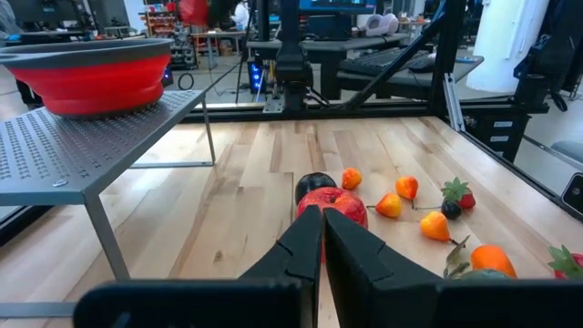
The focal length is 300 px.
[request] What vertical correction in the tool frame aligns the tool tip with the strawberry @ (563, 255)? Round it.
[reply] 14 cm down relative to the gripper axis.
[request] What lateral offset do the fingertips have to make up to be aligned with the red tomato-like fruit @ (332, 197)? Round it.
[reply] It's 3 cm to the right.
[request] The strawberry @ (563, 255) sideways from the fingers: how far? Round it.
[reply] Looks like 27 cm to the right.
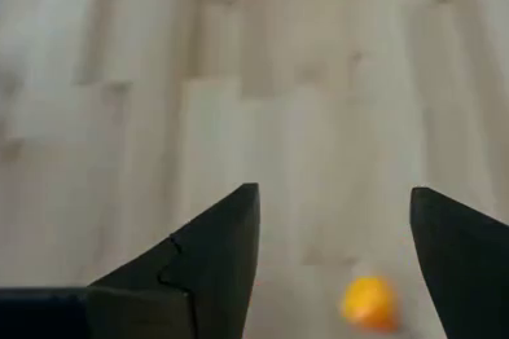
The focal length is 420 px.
[request] What vertical correction in the tool frame aligns the tool tip with the small round orange fruit? Round it.
[reply] 12 cm down relative to the gripper axis.
[request] What lateral offset do the fingertips have to make up to be aligned with the small round orange fruit? Round it.
[reply] It's 3 cm to the right.
